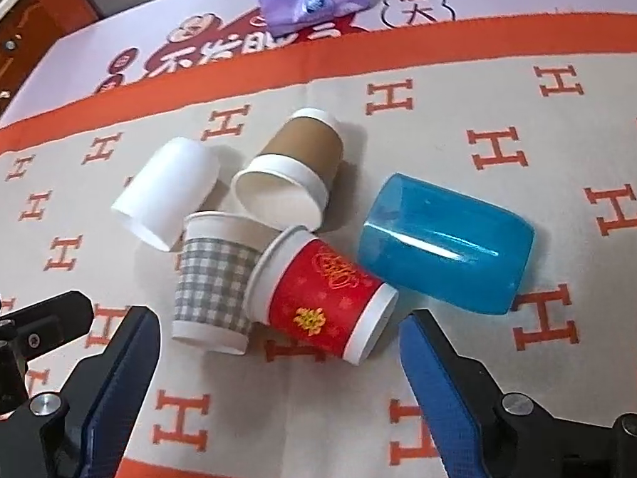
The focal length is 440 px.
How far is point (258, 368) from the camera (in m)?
0.30
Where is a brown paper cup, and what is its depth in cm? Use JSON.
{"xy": [284, 185], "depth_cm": 31.9}
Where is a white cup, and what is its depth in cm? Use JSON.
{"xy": [177, 178], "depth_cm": 37.6}
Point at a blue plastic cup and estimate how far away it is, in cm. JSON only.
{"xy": [458, 249], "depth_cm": 24.9}
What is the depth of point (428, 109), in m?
0.39
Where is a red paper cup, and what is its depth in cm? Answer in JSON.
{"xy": [303, 291], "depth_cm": 25.9}
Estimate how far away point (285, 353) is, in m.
0.30
